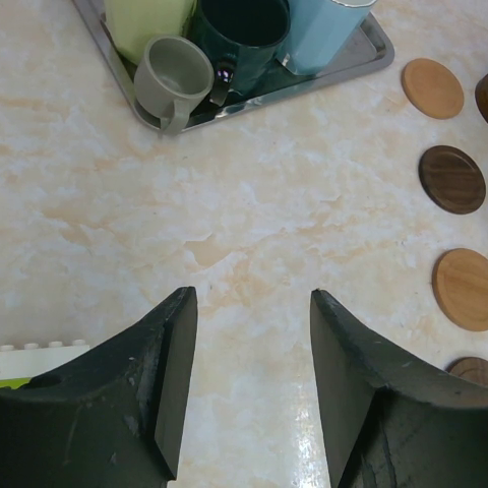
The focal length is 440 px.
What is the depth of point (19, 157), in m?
0.382
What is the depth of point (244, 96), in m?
0.461
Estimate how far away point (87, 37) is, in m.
0.445
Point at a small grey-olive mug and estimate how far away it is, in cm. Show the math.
Location: (175, 70)
Edges: (149, 112), (193, 45)
Size in pixels = √((193 - 149)² + (112 - 45)²) = 80 px
True size ≈ 7.5 cm
Depth = focal length × true size / size in pixels = 440 × 7.5 / 80 = 41.2 cm
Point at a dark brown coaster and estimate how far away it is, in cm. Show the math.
Location: (450, 175)
Edges: (425, 153), (479, 207)
Size in pixels = √((479 - 425)² + (207 - 153)²) = 76 px
True size ≈ 8.9 cm
Depth = focal length × true size / size in pixels = 440 × 8.9 / 76 = 51.5 cm
